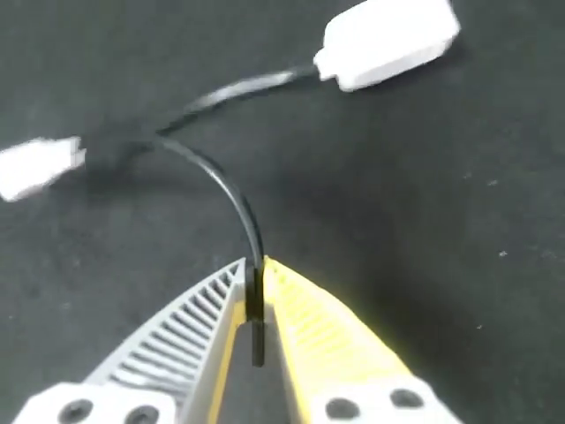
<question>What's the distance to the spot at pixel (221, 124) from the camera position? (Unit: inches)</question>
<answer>about 7.8 inches</answer>
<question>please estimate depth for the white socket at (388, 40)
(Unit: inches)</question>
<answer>about 7.0 inches</answer>
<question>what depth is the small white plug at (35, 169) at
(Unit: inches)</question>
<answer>about 7.5 inches</answer>
